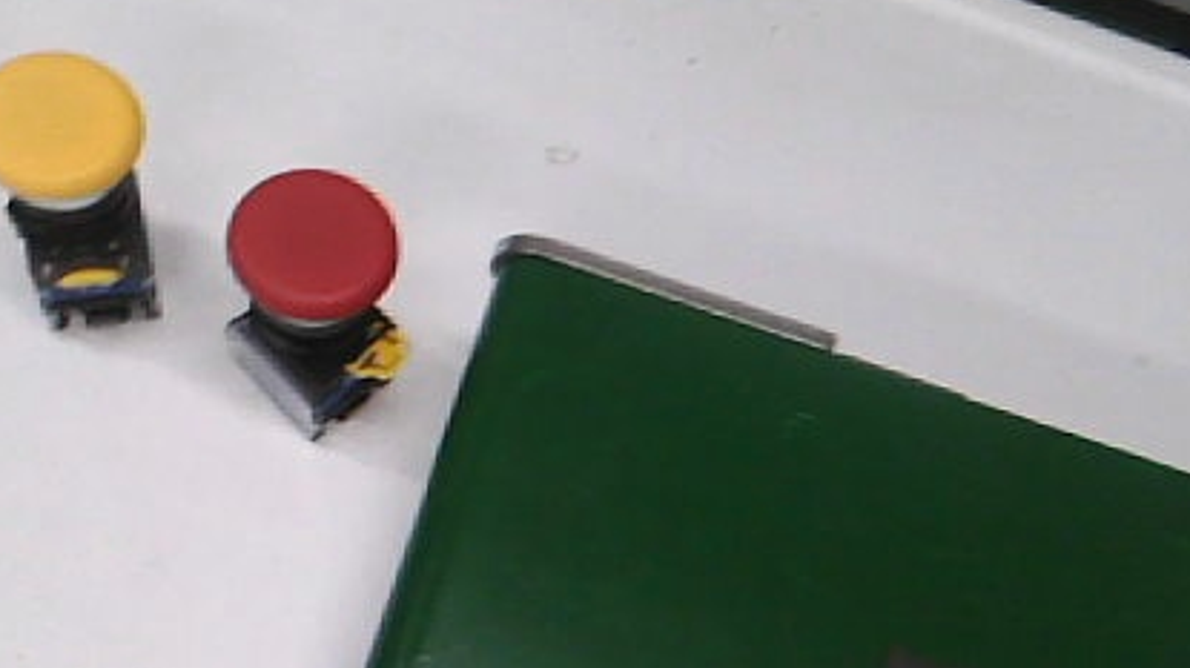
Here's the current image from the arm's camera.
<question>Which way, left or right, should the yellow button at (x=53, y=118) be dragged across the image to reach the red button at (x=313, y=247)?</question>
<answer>right</answer>
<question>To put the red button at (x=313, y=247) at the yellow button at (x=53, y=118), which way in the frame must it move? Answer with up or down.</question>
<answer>up</answer>
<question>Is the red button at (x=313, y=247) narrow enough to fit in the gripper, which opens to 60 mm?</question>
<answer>yes</answer>
